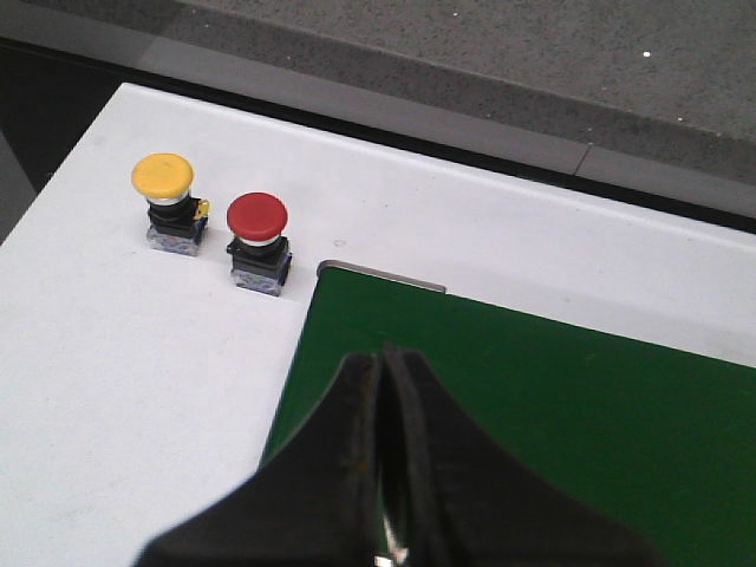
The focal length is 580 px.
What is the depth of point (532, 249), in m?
0.471
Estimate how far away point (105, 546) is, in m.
0.320
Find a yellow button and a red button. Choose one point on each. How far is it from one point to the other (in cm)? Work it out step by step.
Yellow button: at (163, 176), depth ≈ 37.7 cm
Red button: at (255, 217), depth ≈ 36.6 cm
Offset in the image plane ≈ 6.7 cm
Depth offset = 37.7 − 36.6 = 1.1 cm
Total distance = √(offset in the image plane² + depth offset²) = √(6.7² + 1.1²) = 6.8 cm
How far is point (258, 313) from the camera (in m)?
0.410
